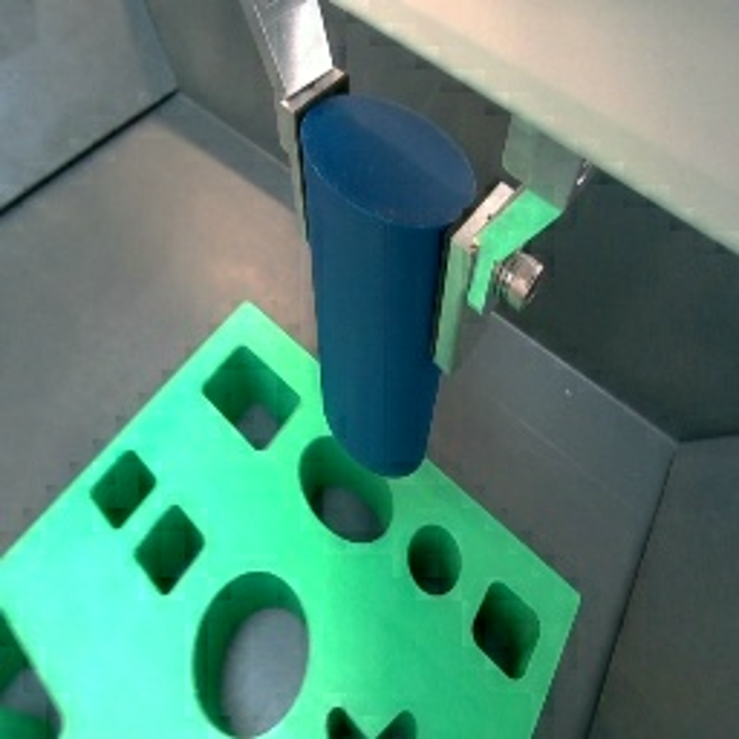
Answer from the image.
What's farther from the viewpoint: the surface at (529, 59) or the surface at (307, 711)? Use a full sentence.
Of the surface at (529, 59) and the surface at (307, 711), the more remote from the camera is the surface at (307, 711).
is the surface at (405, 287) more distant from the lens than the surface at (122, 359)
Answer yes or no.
No
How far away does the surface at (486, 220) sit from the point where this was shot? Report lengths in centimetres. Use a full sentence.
By my estimate, the surface at (486, 220) is 11cm from the camera.
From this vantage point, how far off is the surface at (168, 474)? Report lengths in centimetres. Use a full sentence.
From where the picture was taken, the surface at (168, 474) is about 24cm away.
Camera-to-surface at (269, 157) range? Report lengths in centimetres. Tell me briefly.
The surface at (269, 157) appears at a camera distance of 44cm.
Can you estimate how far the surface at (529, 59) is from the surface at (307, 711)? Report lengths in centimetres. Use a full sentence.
The estimated distance from the surface at (529, 59) to the surface at (307, 711) is 20cm.
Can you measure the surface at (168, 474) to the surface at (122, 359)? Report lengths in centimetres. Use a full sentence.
The Euclidean distance from the surface at (168, 474) to the surface at (122, 359) measures 13cm.
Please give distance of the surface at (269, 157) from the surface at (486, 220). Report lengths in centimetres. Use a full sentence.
Taking depth into account, the surface at (269, 157) and the surface at (486, 220) are 38cm apart.
